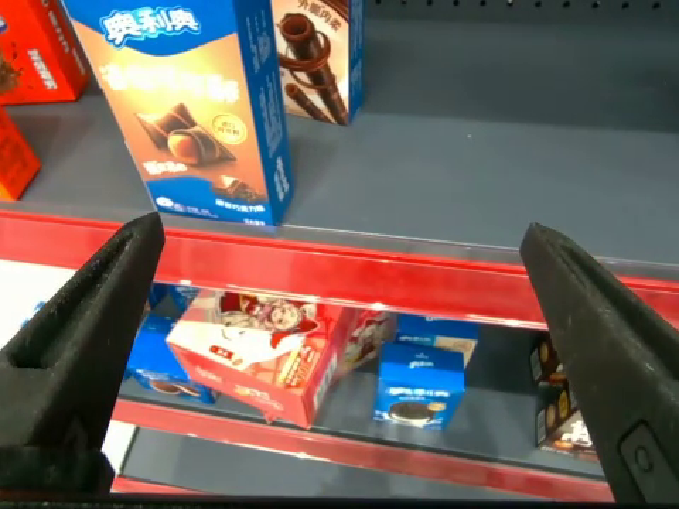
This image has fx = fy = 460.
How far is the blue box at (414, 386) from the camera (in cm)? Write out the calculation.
Actual size ≈ 9.1 cm
Endpoints: (380, 381), (462, 393)
Size in the image = √((462 - 380)² + (393 - 381)²) = 83 px
Depth = focal length · actual size / size in the image = 460 · 9.1 / 83 = 50.4 cm
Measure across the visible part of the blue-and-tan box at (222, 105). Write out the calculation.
Actual size ≈ 8.9 cm
Endpoints: (116, 118), (282, 98)
Size in the image = √((282 - 116)² + (118 - 98)²) = 167 px
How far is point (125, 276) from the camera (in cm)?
10.1
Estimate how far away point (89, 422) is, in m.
0.086
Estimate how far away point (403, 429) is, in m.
0.597
